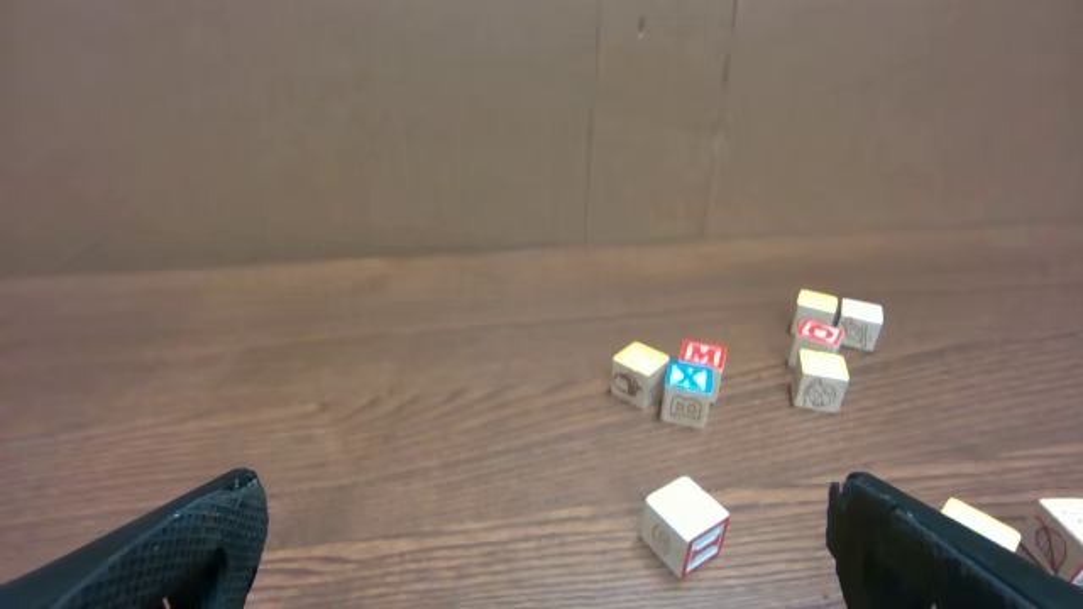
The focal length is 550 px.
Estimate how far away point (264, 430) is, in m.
0.362
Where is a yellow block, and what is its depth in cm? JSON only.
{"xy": [637, 356], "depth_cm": 38.8}
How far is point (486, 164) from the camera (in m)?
0.586
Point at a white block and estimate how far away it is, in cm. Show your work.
Position in the image: (686, 518)
Edges: (651, 493), (715, 556)
Span in pixels = √((715 - 651)² + (556 - 493)²) = 90 px
True span ≈ 4.5 cm
Depth = focal length × true span / span in pixels = 550 × 4.5 / 90 = 27.5 cm
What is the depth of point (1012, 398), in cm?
40.0
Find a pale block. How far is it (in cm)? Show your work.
Position in the image: (821, 378)
Edges: (814, 408), (825, 355)
Span in pixels = √((825 - 814)² + (408 - 355)²) = 54 px
True span ≈ 3.8 cm
Depth = focal length × true span / span in pixels = 550 × 3.8 / 54 = 38.7 cm
